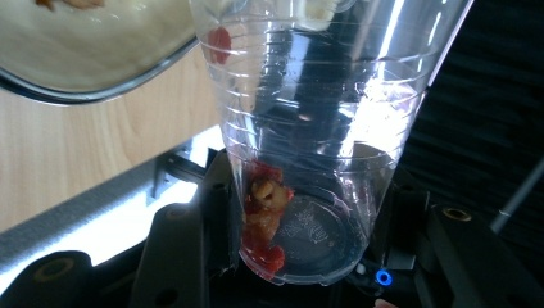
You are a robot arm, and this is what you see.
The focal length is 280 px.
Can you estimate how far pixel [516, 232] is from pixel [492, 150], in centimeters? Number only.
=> 68.7
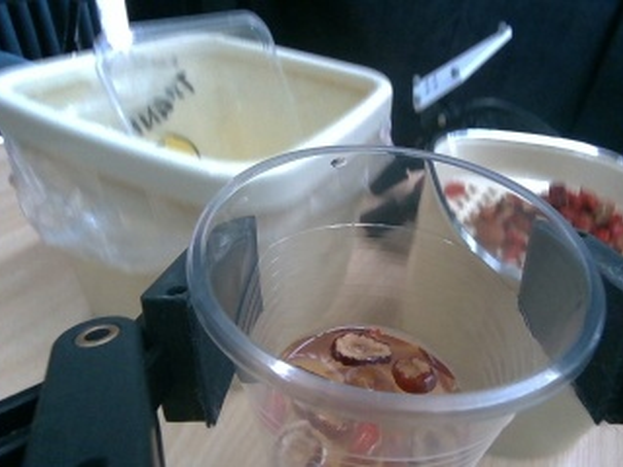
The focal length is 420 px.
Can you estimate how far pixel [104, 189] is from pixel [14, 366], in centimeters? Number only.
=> 14.2
